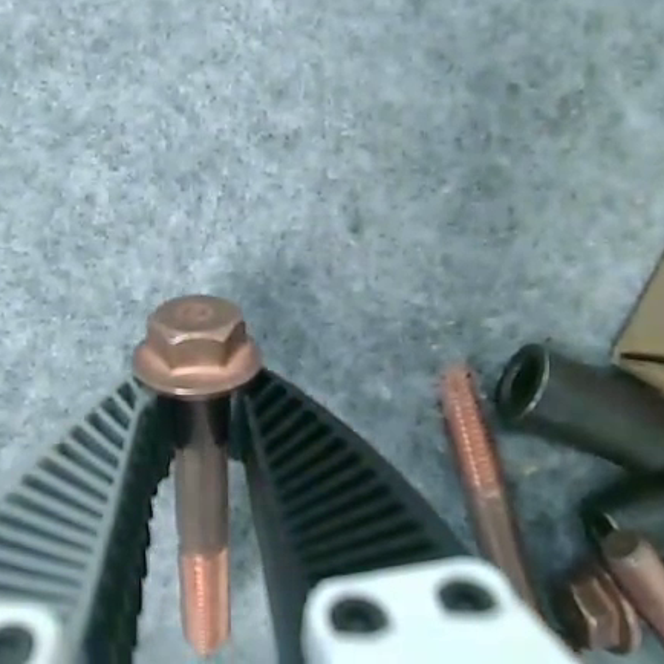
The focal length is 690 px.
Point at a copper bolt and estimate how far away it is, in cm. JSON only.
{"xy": [478, 461], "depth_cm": 14.5}
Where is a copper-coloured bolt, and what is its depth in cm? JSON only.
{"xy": [634, 563], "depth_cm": 13.8}
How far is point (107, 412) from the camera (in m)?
0.111
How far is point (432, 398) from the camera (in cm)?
15.4
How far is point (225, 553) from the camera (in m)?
0.133
